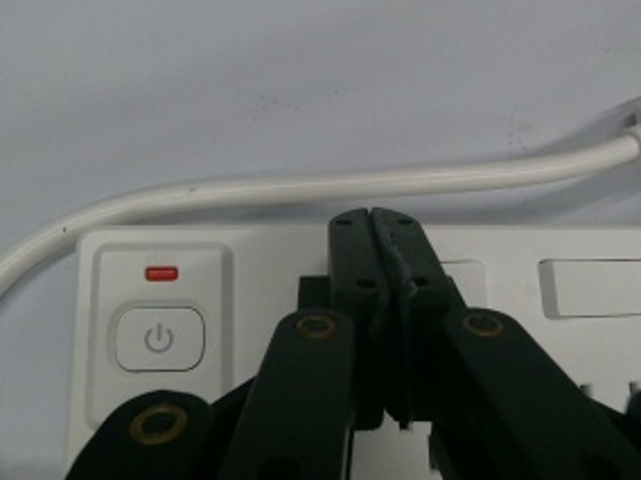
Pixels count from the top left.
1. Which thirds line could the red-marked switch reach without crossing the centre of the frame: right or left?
left
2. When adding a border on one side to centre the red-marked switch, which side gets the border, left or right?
left
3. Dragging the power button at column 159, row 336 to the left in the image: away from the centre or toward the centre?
away from the centre
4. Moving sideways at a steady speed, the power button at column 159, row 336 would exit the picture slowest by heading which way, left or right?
right
